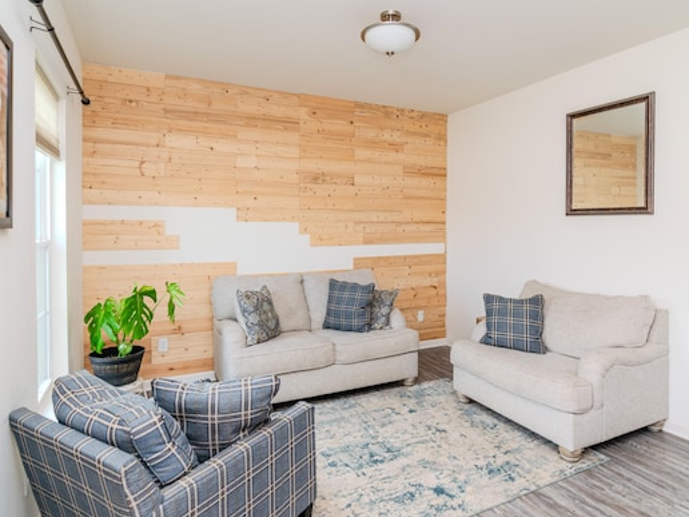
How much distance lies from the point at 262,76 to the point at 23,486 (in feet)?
10.9

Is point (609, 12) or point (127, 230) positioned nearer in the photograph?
point (609, 12)

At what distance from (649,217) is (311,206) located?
293 cm

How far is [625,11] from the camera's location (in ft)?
8.55

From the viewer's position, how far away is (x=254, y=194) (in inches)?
168

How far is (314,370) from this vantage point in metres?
3.56

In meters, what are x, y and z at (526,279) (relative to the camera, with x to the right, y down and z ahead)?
(1.74, 0.20, 4.12)

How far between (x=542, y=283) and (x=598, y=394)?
1393mm

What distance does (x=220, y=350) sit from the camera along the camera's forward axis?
3.61m

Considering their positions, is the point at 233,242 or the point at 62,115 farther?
the point at 233,242

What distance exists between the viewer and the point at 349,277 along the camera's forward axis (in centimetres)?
440

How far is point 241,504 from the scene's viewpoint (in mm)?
1654

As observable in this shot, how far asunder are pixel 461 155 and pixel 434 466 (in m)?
3.47

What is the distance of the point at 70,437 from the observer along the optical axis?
1.41m

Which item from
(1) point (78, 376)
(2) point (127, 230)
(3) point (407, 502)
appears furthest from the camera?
(2) point (127, 230)

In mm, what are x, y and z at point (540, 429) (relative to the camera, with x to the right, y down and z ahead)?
(1246, 1084, 2762)

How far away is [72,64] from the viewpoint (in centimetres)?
311

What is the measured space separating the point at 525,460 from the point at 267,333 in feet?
6.78

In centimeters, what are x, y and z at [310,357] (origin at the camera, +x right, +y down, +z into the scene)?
(-26, 78, 349)

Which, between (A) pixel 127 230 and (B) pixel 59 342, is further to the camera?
(A) pixel 127 230

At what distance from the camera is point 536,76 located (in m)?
3.78

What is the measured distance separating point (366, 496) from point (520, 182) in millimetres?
3154

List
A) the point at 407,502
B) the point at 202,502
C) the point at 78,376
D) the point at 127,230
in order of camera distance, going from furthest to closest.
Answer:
1. the point at 127,230
2. the point at 407,502
3. the point at 78,376
4. the point at 202,502
